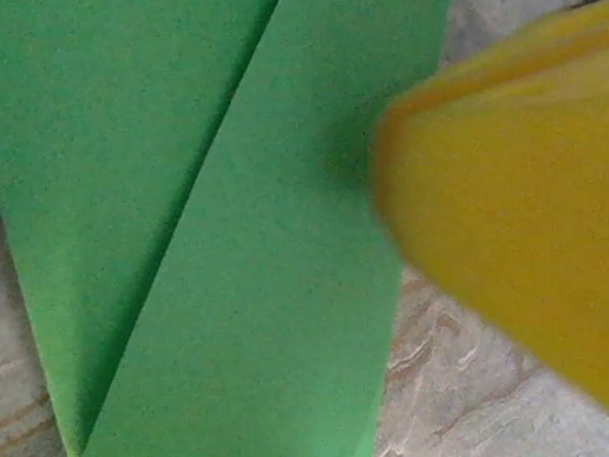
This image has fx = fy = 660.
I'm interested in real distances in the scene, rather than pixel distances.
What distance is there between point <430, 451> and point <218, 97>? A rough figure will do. approx. 0.08 m
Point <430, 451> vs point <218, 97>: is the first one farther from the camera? yes
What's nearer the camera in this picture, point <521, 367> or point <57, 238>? point <57, 238>
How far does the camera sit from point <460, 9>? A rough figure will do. approx. 0.11 m
